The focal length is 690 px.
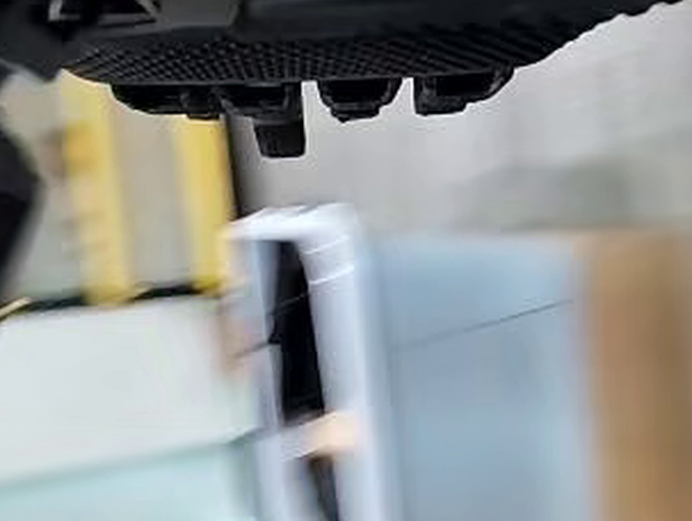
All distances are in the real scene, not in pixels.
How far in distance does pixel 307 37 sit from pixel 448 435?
63.4cm

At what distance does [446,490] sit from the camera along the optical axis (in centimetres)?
67.8

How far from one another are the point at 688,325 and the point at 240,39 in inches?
31.67

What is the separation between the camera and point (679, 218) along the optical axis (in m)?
0.819

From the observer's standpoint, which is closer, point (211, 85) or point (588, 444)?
point (211, 85)

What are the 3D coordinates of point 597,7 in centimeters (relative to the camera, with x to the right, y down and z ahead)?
(2.8, -2.8, 8.0)

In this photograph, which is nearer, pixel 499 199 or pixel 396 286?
pixel 396 286

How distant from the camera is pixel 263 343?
963mm

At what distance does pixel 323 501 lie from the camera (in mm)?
952

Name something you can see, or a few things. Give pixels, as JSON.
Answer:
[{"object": "box", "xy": [439, 453]}]

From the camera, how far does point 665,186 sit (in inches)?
32.74

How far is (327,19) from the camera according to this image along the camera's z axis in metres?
0.074

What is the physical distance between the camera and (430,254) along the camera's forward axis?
2.182ft

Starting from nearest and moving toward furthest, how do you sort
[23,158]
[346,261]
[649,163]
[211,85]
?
[211,85] < [23,158] < [346,261] < [649,163]

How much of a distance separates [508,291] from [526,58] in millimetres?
626

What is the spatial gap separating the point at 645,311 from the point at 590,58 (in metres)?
0.349

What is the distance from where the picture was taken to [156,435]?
2503 mm

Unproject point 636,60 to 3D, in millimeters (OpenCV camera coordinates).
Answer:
(336, -236, 849)
